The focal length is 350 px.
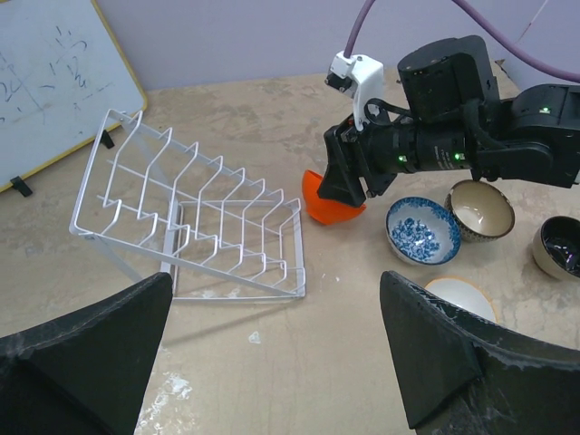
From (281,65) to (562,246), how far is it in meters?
0.628

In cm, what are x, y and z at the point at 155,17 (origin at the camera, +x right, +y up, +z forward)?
(-23.8, 34.7, 59.6)

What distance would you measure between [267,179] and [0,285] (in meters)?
0.413

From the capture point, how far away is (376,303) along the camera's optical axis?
0.527 meters

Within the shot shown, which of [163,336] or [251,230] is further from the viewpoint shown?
[251,230]

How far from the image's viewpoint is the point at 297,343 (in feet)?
1.580

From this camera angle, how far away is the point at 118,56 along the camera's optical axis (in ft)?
1.927

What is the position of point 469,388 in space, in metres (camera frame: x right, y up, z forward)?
(0.037, -0.035, 0.073)

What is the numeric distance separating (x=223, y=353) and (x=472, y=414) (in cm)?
43.5

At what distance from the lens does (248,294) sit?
1.669 ft

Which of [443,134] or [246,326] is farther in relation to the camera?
[246,326]

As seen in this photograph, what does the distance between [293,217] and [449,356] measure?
19.86 inches

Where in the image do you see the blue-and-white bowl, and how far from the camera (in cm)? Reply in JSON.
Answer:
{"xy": [422, 231], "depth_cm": 58.4}

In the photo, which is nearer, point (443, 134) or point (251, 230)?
point (443, 134)

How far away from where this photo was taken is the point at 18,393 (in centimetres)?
6.7

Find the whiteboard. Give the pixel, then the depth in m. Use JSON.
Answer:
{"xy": [54, 82], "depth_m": 0.532}

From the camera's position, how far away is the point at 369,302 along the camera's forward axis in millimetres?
526

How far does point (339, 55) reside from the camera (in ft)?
1.199

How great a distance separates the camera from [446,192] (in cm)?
65.3
